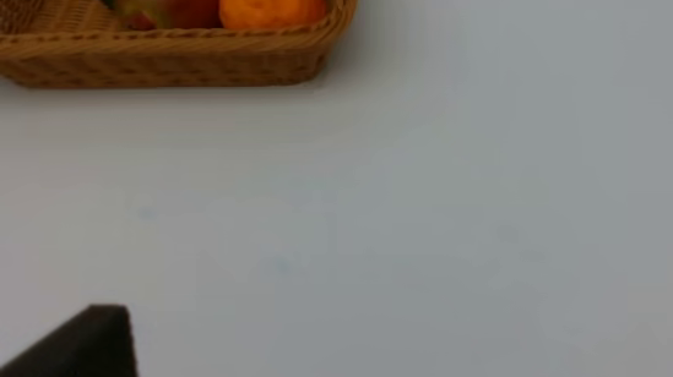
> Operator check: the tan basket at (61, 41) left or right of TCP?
Left.
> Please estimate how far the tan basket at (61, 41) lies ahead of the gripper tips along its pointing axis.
380 mm.
